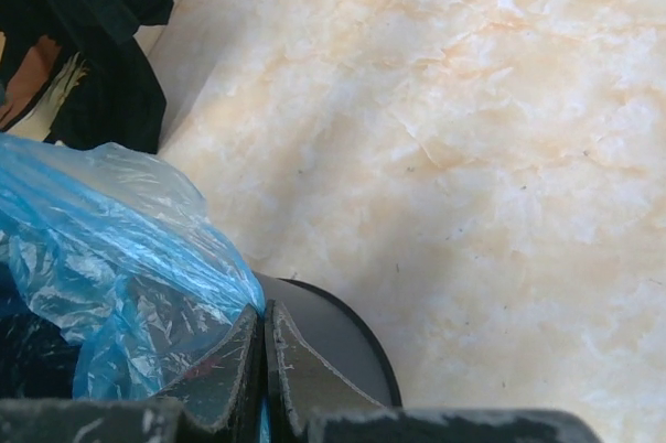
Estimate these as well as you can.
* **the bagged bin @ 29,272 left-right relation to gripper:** left
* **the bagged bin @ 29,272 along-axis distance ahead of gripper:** 2.3 centimetres
